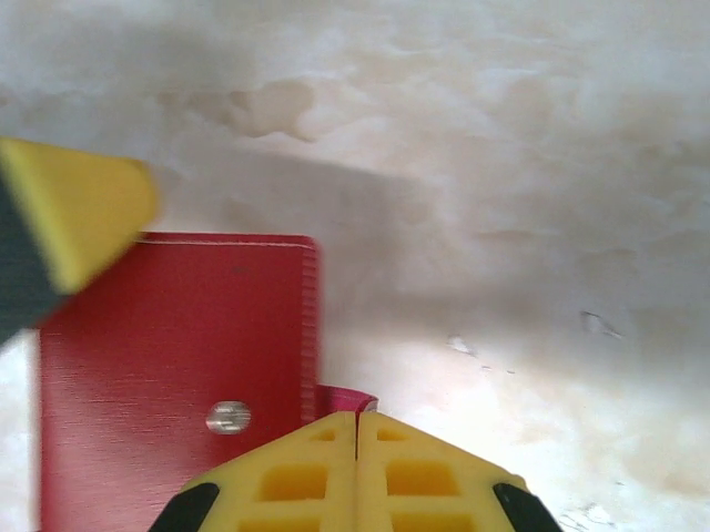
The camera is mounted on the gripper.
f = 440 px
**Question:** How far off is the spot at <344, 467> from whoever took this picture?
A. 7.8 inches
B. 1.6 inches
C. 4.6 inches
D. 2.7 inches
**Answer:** D

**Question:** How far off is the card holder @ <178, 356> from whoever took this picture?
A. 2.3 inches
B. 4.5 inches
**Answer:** B

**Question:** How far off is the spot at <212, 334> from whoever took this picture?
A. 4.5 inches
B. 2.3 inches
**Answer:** A

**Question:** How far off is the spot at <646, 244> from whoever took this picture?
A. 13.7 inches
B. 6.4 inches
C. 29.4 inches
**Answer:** B

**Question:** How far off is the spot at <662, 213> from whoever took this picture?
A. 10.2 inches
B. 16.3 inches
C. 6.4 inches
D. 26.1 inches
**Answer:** C

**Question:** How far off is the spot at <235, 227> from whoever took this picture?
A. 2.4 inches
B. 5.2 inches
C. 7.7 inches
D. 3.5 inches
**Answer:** C

